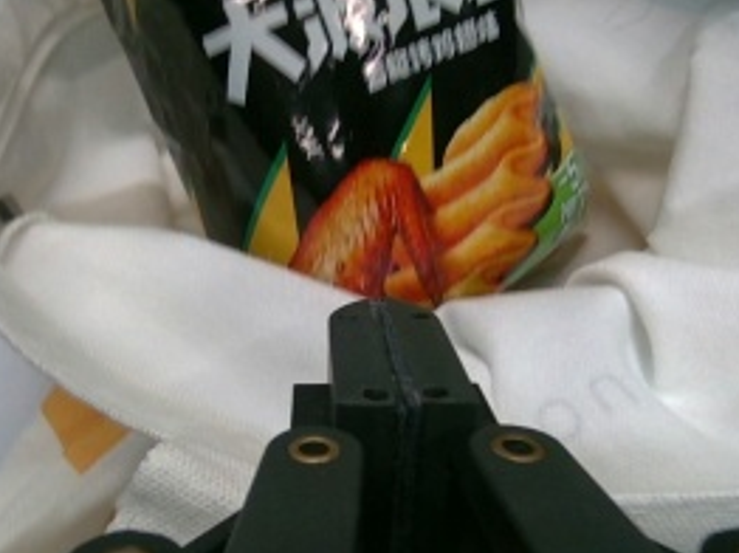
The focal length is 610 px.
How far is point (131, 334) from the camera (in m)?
0.13
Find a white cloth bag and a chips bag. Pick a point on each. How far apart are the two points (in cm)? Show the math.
White cloth bag: pixel (672, 393), depth: about 11.3 cm
Chips bag: pixel (351, 108), depth: about 16.1 cm
Difference across the image: about 9.0 cm
Depth difference = 16.1 - 11.3 = 4.8 cm
Distance = sqrt(difference across the image^2 + depth difference^2) = sqrt(9.0^2 + 4.8^2) = 10.2 cm
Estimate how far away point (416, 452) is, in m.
0.08
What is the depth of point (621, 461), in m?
0.10
